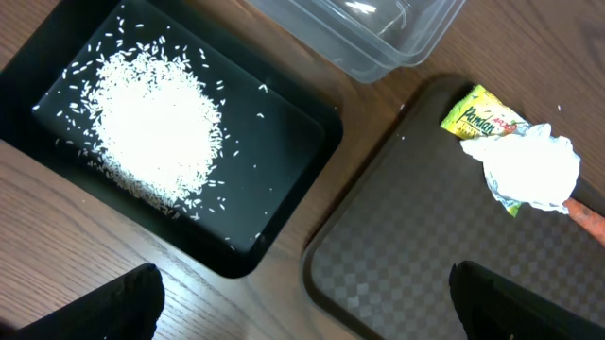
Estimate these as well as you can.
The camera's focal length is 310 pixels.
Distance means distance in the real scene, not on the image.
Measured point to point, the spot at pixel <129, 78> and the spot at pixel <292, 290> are 27.2 cm apart.
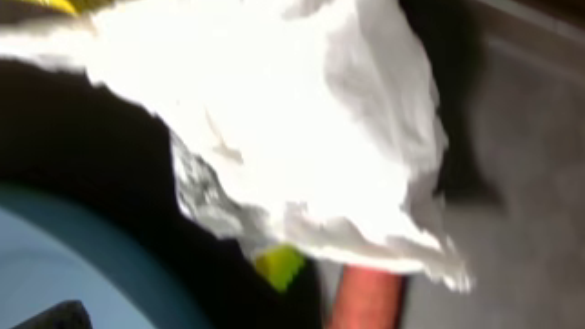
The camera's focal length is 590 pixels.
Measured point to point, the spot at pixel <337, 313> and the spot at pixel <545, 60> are 9.9 cm apart.
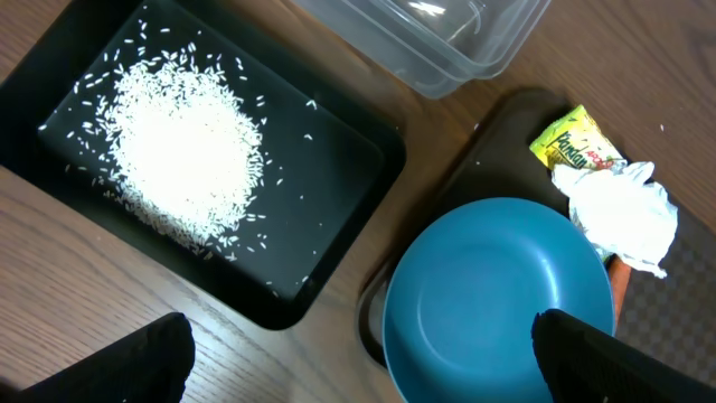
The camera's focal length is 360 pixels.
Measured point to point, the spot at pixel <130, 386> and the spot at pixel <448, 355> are 30.5 cm apart.
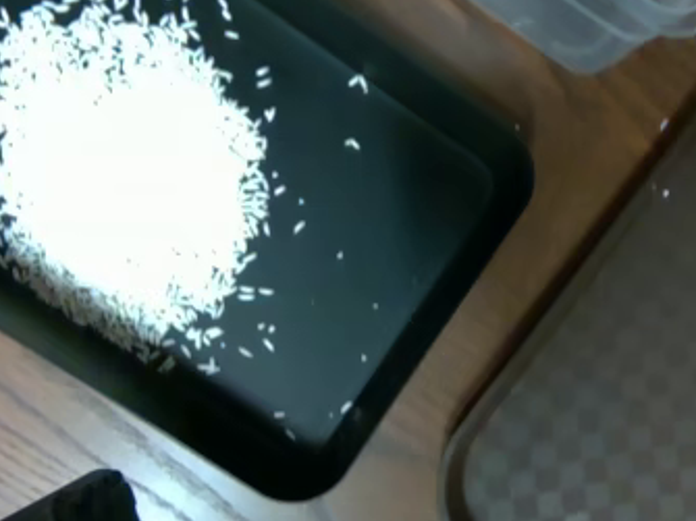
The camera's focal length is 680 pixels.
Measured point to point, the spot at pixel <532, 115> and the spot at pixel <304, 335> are 15.5 cm apart.
